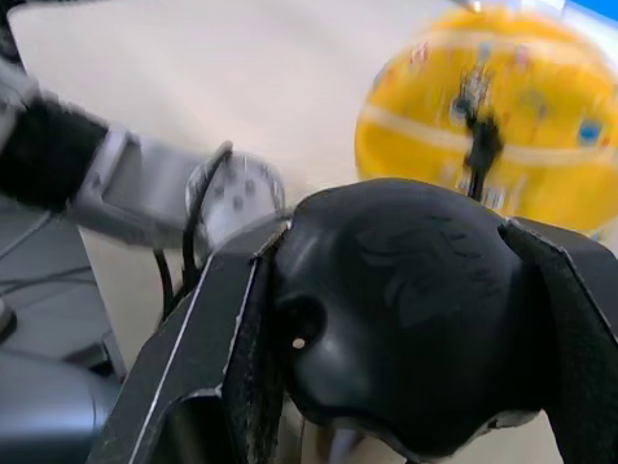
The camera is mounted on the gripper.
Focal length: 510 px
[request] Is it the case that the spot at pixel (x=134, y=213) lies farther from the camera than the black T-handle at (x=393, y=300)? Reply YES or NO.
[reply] YES
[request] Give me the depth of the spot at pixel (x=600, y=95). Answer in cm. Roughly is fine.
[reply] About 24 cm
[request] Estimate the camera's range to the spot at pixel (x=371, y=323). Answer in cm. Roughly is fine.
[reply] About 7 cm
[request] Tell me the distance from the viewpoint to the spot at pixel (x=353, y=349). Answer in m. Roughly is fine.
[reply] About 0.07 m
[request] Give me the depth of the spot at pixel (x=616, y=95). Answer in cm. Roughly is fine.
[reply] About 24 cm
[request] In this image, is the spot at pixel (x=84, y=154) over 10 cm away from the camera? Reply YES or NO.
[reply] YES
